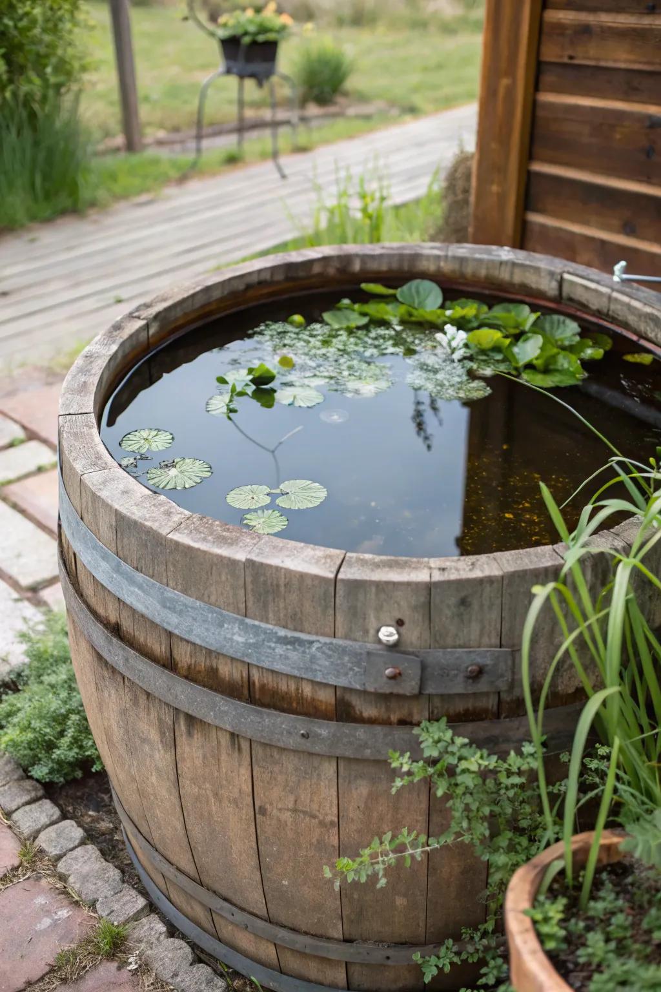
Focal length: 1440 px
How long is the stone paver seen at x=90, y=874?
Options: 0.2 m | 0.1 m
0.1 m
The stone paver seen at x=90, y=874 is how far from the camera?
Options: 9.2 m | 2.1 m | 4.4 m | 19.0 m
2.1 m
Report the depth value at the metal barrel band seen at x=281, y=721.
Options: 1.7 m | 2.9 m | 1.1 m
1.7 m
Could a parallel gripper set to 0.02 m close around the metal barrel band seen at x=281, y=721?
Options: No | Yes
No
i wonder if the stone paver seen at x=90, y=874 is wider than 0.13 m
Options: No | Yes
No
